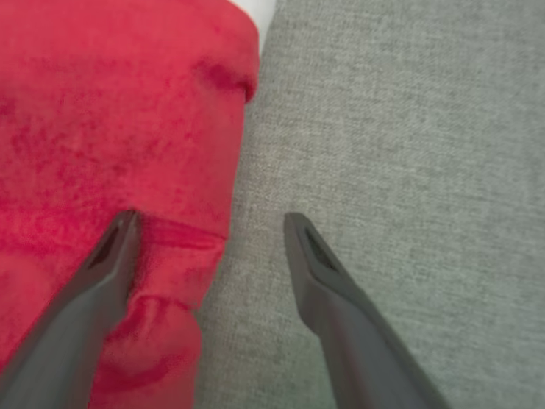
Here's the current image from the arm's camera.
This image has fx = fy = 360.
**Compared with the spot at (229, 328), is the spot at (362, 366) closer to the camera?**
Yep.

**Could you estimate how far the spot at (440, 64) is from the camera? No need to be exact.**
12 centimetres.

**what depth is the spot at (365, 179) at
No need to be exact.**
12 centimetres.

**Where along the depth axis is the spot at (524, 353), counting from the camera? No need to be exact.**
11 centimetres.

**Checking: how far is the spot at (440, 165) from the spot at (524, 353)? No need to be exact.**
5 centimetres.

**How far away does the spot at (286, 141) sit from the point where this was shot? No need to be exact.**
12 centimetres.

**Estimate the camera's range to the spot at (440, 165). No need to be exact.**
12 centimetres.

